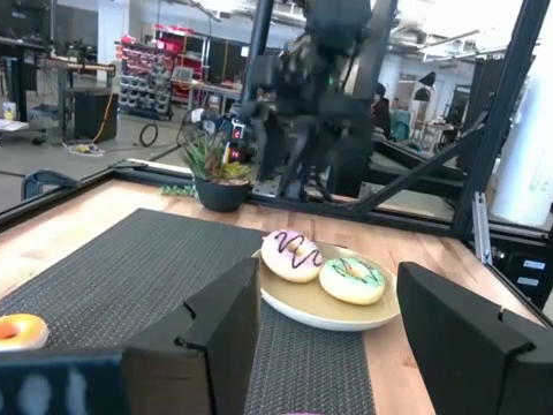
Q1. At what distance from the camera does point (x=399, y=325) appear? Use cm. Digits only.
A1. 38.7

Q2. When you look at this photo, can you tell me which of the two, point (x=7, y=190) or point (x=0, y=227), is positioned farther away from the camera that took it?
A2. point (x=7, y=190)

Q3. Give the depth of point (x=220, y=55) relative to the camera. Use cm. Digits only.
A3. 399.7

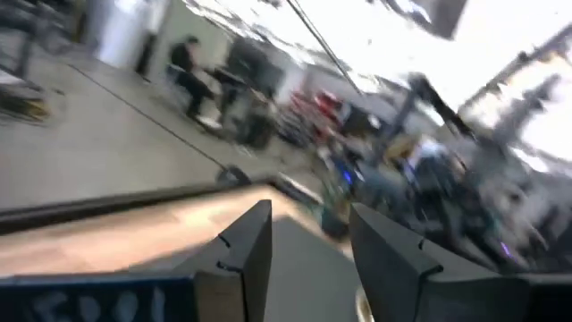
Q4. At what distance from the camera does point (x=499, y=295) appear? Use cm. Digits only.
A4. 4.3

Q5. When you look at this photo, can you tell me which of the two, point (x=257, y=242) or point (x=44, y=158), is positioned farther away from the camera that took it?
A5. point (x=44, y=158)

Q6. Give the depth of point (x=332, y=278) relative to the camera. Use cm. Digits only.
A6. 47.8

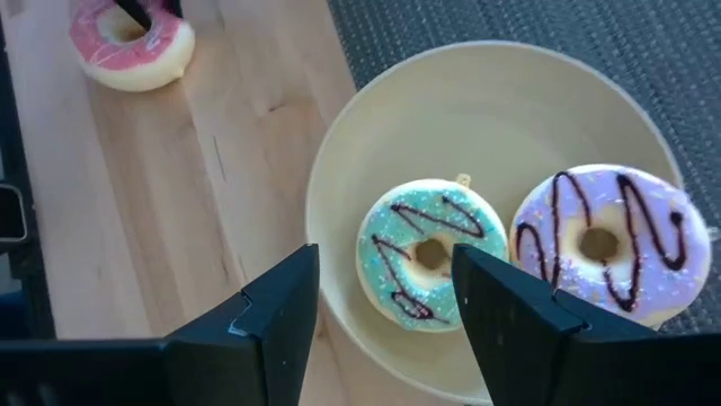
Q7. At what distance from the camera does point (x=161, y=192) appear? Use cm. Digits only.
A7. 26.0

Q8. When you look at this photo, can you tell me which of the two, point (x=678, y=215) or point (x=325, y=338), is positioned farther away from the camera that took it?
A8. point (x=325, y=338)

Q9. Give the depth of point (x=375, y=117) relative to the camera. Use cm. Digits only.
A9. 23.1

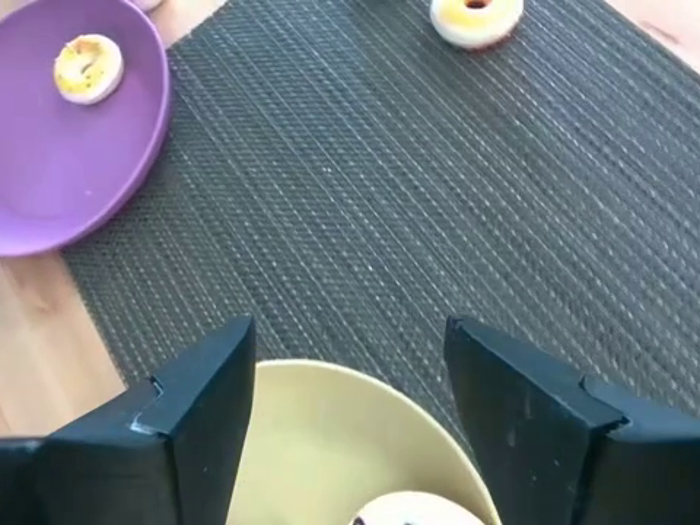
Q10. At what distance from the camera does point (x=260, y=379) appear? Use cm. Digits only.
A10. 23.8

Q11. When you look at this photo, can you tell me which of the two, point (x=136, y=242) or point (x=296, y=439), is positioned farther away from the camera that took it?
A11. point (x=136, y=242)

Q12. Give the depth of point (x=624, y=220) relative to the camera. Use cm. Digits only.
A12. 24.8

